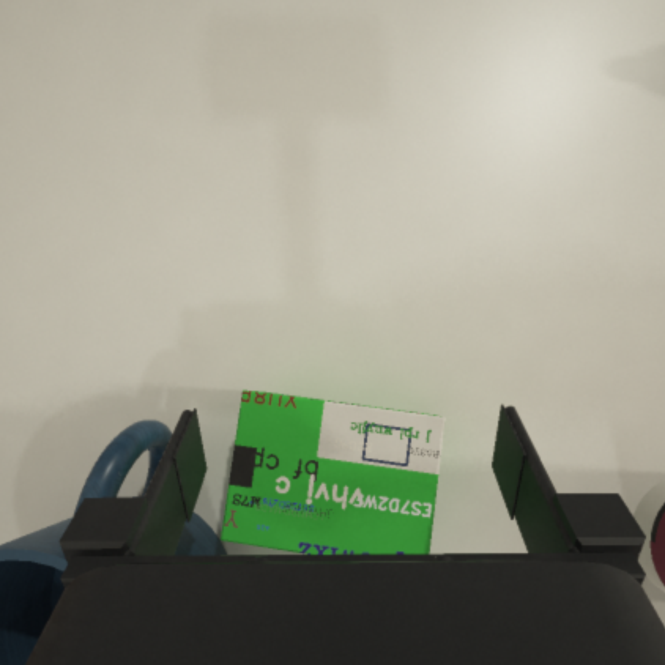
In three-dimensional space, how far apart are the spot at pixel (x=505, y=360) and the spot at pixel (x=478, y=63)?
Approximately 13.1 centimeters
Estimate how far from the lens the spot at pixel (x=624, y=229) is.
Approximately 22.1 centimeters
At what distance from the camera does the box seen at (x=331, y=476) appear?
Approximately 18.3 centimeters
